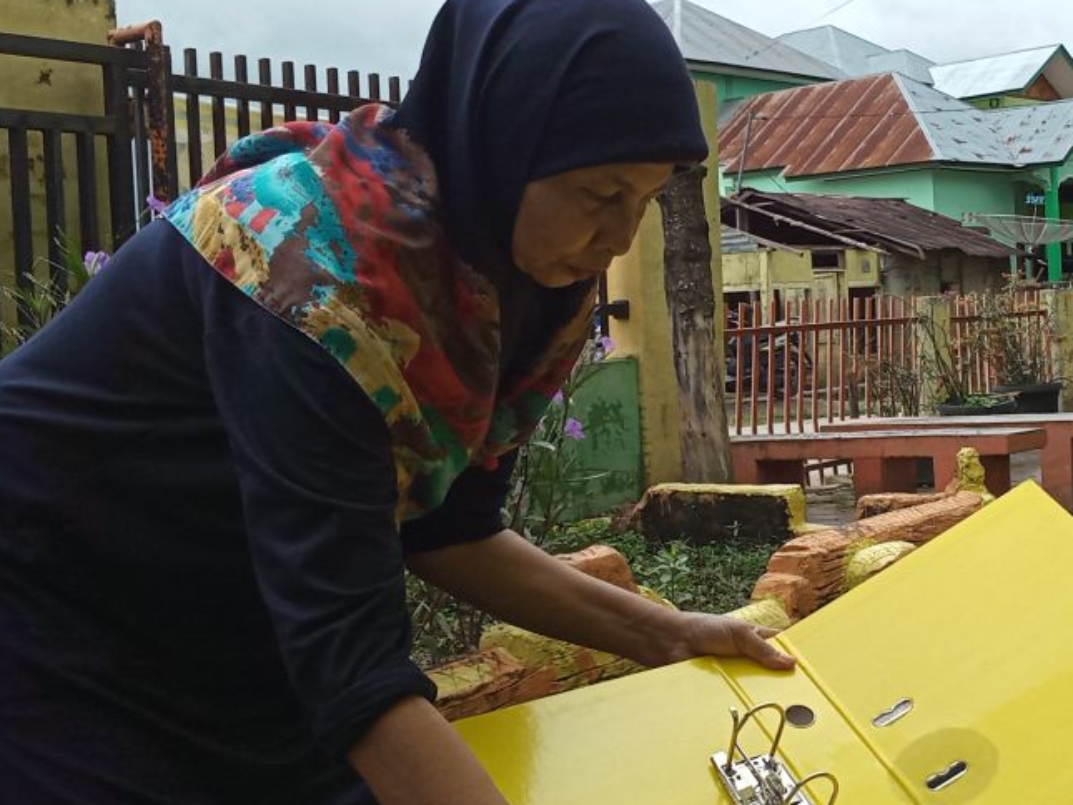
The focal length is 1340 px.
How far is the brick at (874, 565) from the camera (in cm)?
392.8
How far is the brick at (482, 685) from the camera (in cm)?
282.4
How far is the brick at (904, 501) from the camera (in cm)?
512.9
